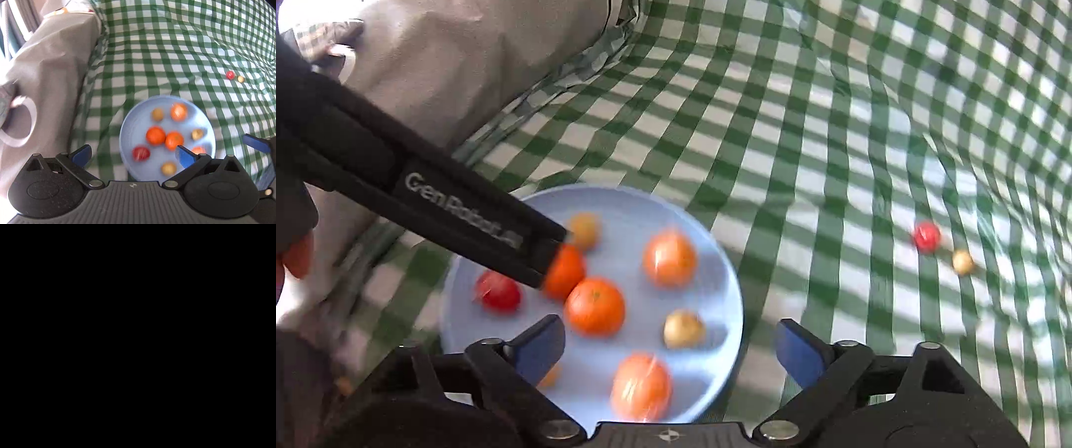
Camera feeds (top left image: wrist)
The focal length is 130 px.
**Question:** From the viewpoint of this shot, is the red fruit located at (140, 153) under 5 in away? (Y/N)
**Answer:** N.

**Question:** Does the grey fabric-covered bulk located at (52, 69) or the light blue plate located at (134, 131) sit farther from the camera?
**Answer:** I think the light blue plate.

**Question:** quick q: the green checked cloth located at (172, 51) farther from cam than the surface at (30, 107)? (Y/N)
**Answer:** Y.

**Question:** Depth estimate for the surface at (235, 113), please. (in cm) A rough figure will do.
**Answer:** About 29 cm from the camera.

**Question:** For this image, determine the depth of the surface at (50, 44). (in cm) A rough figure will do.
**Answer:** Roughly 19 cm from the viewpoint.

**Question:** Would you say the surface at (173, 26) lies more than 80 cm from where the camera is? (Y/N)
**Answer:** N.

